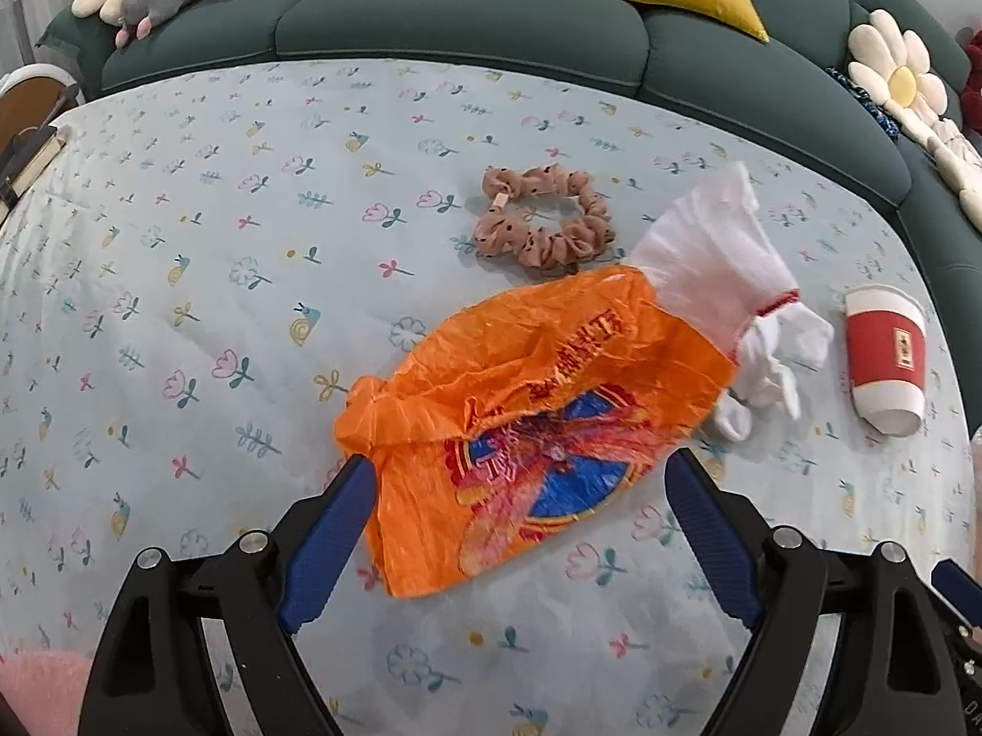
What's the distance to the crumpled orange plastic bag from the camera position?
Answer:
15.5 centimetres
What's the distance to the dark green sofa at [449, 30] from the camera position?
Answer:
55.2 centimetres
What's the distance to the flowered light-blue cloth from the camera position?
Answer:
16.8 centimetres
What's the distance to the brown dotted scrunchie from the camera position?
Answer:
22.1 centimetres
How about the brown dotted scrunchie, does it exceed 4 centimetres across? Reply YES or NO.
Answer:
YES
